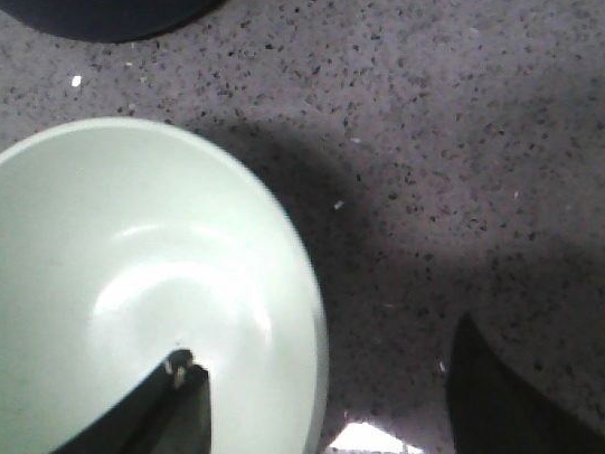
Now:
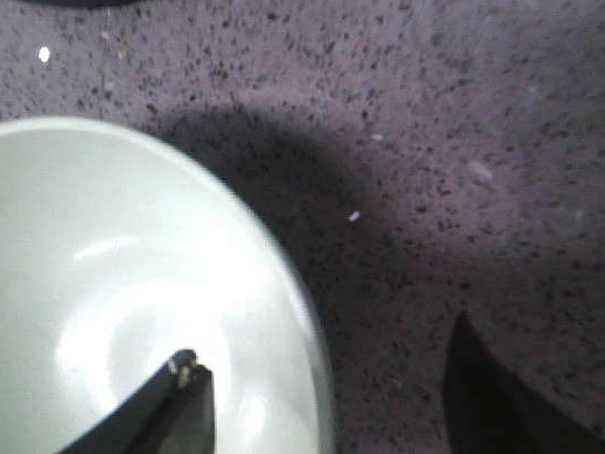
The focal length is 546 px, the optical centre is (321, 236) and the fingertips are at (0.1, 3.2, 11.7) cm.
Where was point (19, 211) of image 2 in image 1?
[65, 201]
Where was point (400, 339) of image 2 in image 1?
[379, 303]
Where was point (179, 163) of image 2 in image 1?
[213, 153]
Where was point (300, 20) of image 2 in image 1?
[291, 49]
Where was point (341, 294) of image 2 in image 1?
[329, 269]
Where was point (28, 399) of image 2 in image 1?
[62, 369]
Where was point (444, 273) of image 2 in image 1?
[413, 248]
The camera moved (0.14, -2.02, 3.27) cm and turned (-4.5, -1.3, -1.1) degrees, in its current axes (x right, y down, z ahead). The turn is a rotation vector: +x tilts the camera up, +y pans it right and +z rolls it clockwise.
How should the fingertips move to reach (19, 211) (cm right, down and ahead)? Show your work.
Same point in image 1: (65, 201)
Lens distortion: small
With the camera's turn undone = (65, 201) rotated by (4.5, 1.3, 1.1) degrees = (79, 153)
Parallax in x = 79 - 19 = 60 px
Pixels from centre = 79 - 321 = -242 px
Depth = (focal length * move right - pixels from centre * move ahead) / parallax = (546 * 0.14 - (-242) * 3.27) / 60 = (76.44 - (-791.34)) / 60 = 867.78 / 60 = 14.5 cm
Right of the camera = (x - centre x) * depth / focal length = (19 - 321) * 14.5 / 546 = -8.0 cm
Down from the camera = (y - centre y) * depth / focal length = (211 - 236) * 14.5 / 546 = -0.7 cm
From the fingertips = (right, down, depth) - fingertips = (-8.0, -0.7, 14.5) - (0.1, 3.2, 11.7) = (-8.1, -3.9, 2.8) cm
Between the fingers? no
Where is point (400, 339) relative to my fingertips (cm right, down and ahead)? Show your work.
Same point in image 1: (379, 303)
Lens distortion: small
With the camera's turn undone = (379, 303) rotated by (4.5, 1.3, 1.1) degrees = (390, 261)
Parallax in y = 261 - 339 = -78 px
Pixels from centre = 261 - 236 = 25 px
Depth = (focal length * move down - pixels from centre * move ahead) / parallax = (546 * (-2.02) - 25 * 3.27) / (-78) = (-1102.92 - 81.75) / (-78) = -1184.67 / (-78) = 15.2 cm
Right of the camera = (x - centre x) * depth / focal length = (400 - 321) * 15.2 / 546 = 2.2 cm
Down from the camera = (y - centre y) * depth / focal length = (339 - 236) * 15.2 / 546 = 2.9 cm
From the fingertips = (right, down, depth) - fingertips = (2.2, 2.9, 15.2) - (0.1, 3.2, 11.7) = (2.1, -0.3, 3.5) cm
Between the fingers? no
